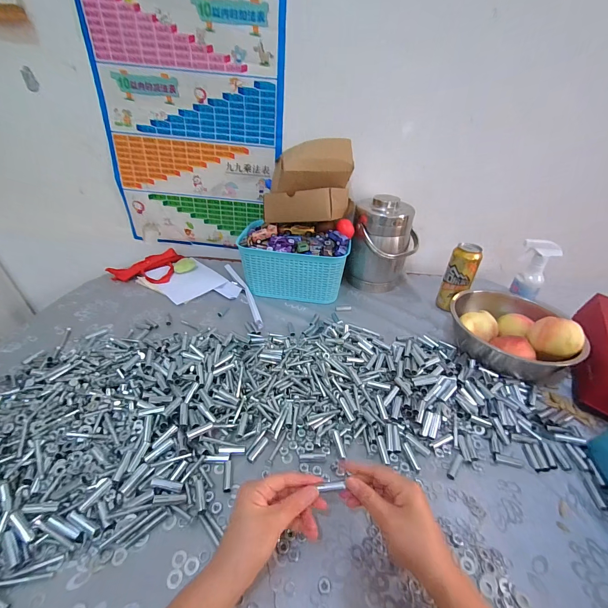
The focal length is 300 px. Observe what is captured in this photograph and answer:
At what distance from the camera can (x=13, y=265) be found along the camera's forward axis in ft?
3.489

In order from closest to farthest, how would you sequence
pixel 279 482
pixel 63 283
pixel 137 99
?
pixel 279 482, pixel 137 99, pixel 63 283

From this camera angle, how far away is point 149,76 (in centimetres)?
72.8

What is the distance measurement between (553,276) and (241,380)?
1.145 meters

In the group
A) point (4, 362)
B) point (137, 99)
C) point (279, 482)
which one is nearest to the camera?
point (279, 482)

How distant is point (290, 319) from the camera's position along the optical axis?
2.362 ft

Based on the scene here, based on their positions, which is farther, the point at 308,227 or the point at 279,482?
the point at 308,227

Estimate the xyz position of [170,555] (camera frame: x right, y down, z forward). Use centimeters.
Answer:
(-15.3, 28.9, 34.8)

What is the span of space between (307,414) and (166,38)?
0.863 m

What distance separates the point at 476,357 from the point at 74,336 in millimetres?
824

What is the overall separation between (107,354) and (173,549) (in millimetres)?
350

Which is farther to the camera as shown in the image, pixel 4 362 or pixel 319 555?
pixel 4 362

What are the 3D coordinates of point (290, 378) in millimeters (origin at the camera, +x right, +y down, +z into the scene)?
(-24, 129, 527)

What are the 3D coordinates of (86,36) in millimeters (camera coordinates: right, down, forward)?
(-507, -621, 704)

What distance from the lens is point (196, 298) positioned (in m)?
0.776

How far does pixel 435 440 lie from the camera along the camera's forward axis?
1.551 ft

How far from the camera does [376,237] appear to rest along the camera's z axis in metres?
0.791

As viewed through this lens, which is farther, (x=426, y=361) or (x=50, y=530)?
(x=426, y=361)

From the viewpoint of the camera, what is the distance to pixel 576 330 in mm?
546

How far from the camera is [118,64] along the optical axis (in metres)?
0.721

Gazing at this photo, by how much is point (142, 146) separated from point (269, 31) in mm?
429

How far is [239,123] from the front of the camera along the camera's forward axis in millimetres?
773

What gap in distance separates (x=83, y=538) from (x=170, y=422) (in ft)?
0.492
